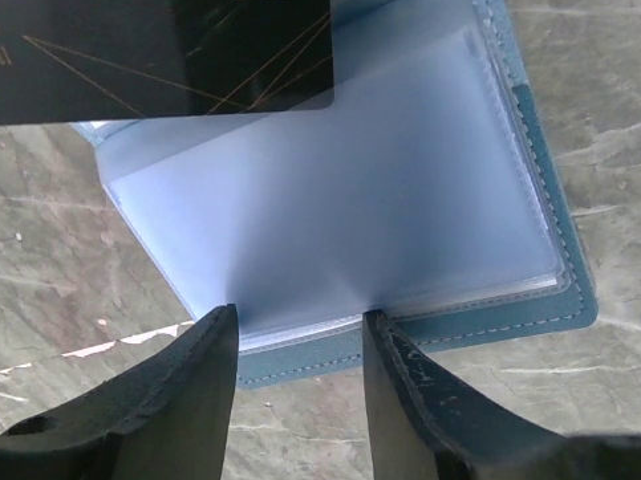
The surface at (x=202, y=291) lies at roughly 6 in from the camera.
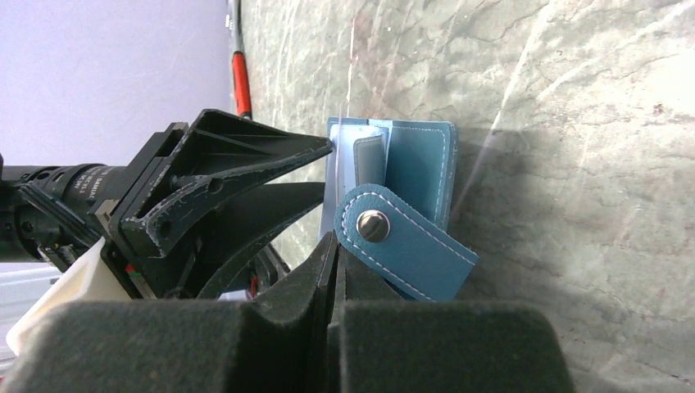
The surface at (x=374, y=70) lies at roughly 8 in from the camera.
